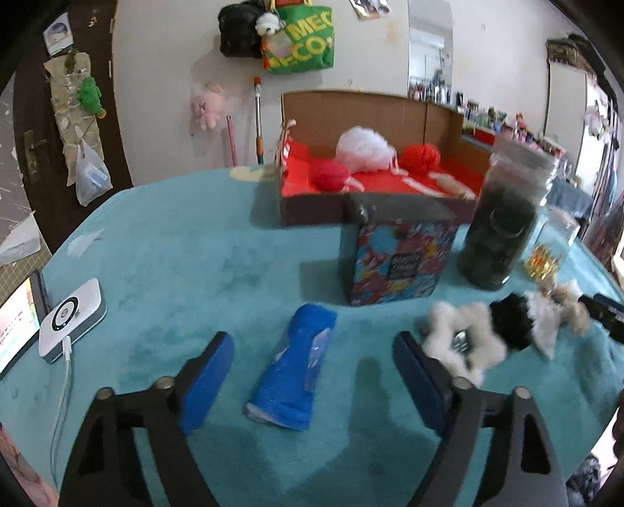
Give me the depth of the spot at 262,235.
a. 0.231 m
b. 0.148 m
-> a
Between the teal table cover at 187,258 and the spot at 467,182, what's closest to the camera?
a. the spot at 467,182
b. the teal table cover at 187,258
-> b
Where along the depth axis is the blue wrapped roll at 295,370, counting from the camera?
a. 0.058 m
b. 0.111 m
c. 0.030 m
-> b
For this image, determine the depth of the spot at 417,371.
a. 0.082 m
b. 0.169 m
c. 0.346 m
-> a
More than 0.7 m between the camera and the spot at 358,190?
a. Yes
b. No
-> b
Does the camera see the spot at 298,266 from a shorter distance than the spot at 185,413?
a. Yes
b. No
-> b
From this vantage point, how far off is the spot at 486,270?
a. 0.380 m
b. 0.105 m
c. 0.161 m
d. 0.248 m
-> c
